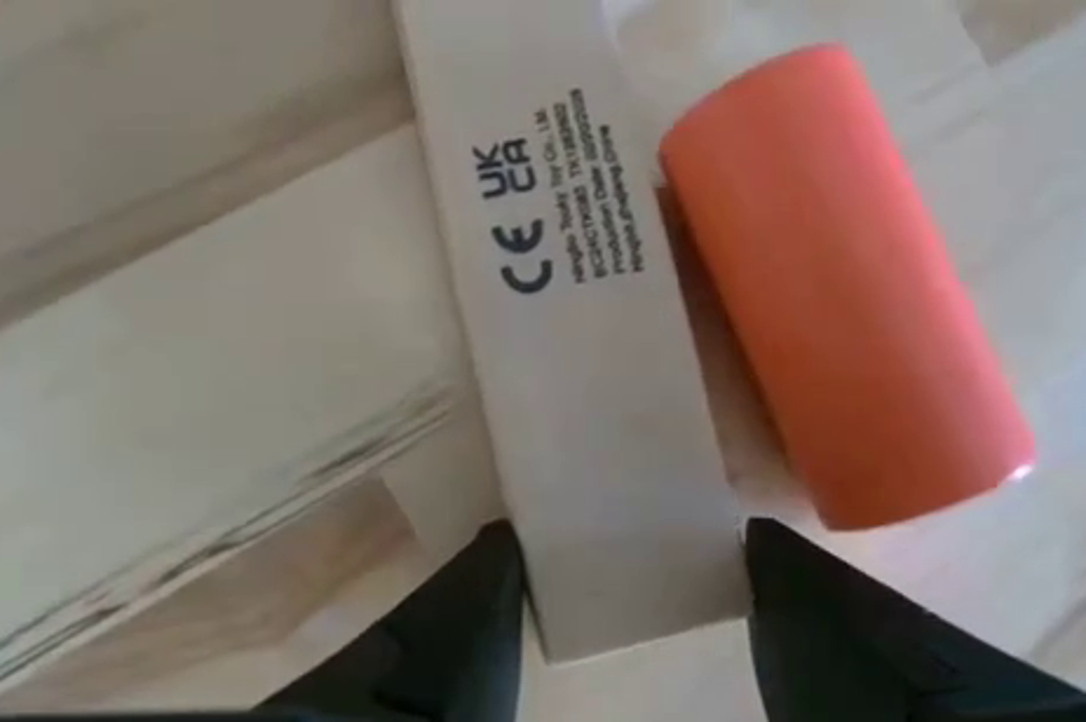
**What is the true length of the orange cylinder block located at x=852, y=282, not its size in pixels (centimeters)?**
Approx. 6 centimeters.

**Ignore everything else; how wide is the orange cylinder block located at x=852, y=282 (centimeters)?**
Approx. 3 centimeters.

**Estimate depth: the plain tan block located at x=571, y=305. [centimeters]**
Approx. 11 centimeters.

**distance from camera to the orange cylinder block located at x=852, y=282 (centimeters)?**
Approx. 10 centimeters.

